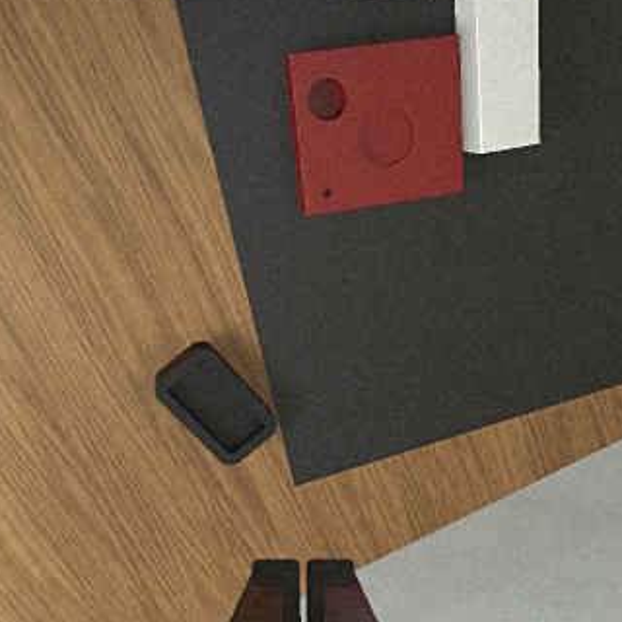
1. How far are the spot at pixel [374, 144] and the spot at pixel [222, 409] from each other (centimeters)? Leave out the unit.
19.3
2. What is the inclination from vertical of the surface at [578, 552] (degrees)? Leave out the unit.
0
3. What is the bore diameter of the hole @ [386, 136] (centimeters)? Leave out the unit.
3.4
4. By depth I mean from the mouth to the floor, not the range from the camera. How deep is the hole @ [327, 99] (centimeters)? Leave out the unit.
1.3
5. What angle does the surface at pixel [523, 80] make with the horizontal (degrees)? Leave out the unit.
0
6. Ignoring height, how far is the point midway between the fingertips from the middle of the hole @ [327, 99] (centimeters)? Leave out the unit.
11.4
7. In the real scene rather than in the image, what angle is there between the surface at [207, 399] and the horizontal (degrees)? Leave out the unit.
0
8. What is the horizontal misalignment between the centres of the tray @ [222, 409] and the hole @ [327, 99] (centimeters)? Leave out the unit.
20.1
